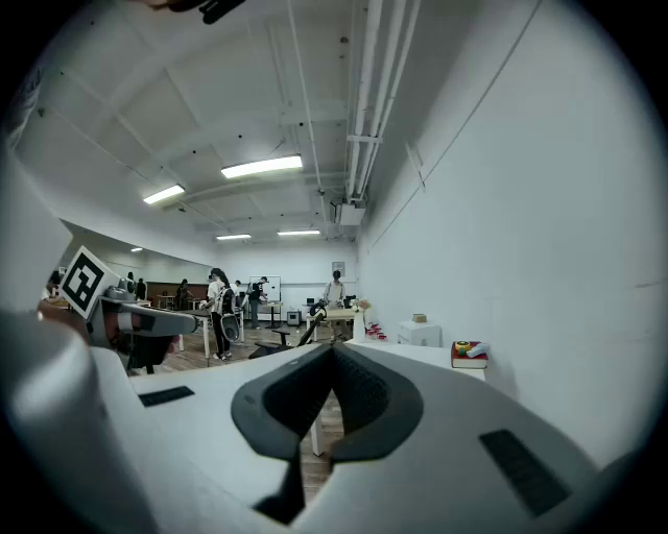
**Question:** Point (x=354, y=238) is how far from the camera?
**Answer:** Around 6.21 meters

**Question:** Report the point-to-point distance between point (x=283, y=126) and point (x=310, y=281).
**Answer:** Around 4.81 meters

**Question:** What's the length of the vector from point (x=225, y=193) to point (x=354, y=238)?
**Answer:** Around 4.63 meters

**Question:** Distance from camera to point (x=283, y=126): does it exceed 1 meter? Return a boolean.
**Answer:** True

**Question:** Of point (x=225, y=180) and point (x=230, y=139), which is a longer way from the camera?
**Answer:** Point (x=225, y=180)

